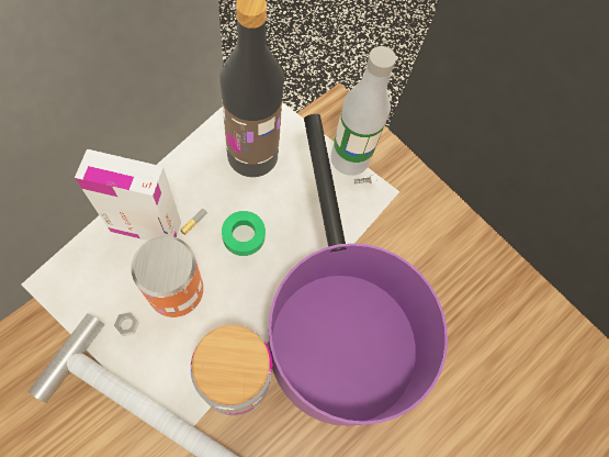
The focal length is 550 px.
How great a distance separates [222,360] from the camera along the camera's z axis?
56.3 cm

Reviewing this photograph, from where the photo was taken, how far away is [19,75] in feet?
2.829

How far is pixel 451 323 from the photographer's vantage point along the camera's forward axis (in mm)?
745

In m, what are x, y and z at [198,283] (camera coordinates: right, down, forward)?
(-0.130, 0.068, 0.668)

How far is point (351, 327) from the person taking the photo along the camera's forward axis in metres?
0.725

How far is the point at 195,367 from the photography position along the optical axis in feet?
1.833

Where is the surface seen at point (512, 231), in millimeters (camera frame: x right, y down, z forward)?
(447, 6, 1188)

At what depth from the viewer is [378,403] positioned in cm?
69.2

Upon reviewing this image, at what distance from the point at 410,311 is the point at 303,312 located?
0.140 m

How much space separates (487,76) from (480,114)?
0.305ft

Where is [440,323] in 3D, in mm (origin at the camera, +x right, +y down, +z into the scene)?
(155, 108, 632)

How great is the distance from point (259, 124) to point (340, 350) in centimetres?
30.6

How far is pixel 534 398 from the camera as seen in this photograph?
0.718 meters

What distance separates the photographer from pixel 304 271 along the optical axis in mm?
678

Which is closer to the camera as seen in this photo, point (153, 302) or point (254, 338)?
point (254, 338)

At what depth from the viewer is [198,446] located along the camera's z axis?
2.090 feet

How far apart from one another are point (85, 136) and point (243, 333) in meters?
0.706

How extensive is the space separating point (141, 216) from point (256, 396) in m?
0.260

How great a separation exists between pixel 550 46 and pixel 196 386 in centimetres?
70.1
